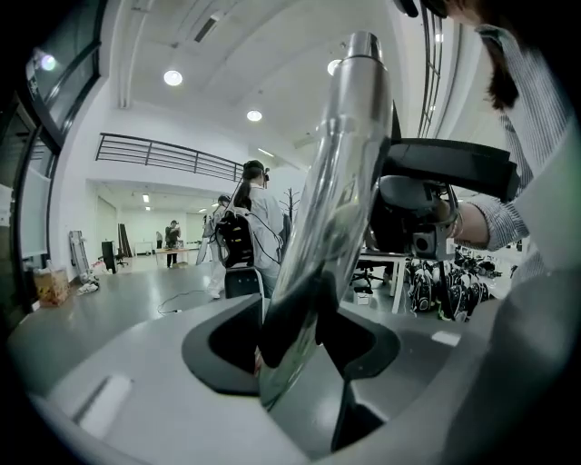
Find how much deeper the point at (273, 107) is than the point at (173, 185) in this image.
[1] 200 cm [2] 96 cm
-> 2
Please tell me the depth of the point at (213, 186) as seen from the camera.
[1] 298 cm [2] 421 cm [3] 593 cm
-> 2
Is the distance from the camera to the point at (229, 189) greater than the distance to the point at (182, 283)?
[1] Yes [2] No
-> 1
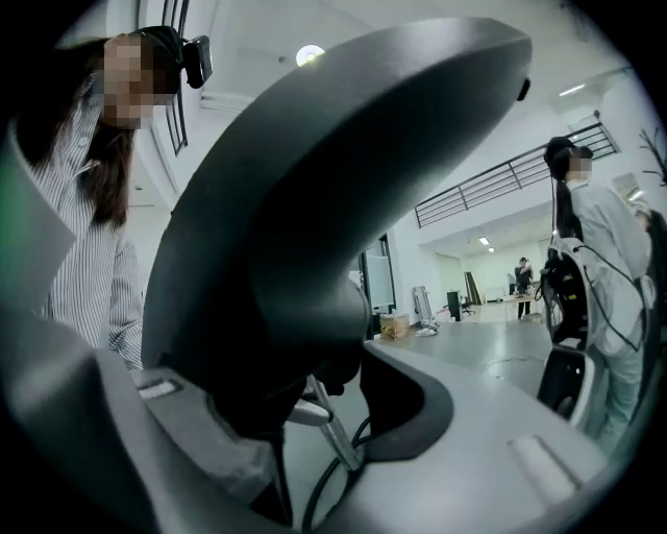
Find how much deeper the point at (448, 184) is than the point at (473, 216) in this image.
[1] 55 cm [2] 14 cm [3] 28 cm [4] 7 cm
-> 1
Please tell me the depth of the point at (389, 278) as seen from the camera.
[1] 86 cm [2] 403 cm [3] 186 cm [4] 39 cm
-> 2
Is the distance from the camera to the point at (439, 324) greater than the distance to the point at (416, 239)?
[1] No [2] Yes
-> 1
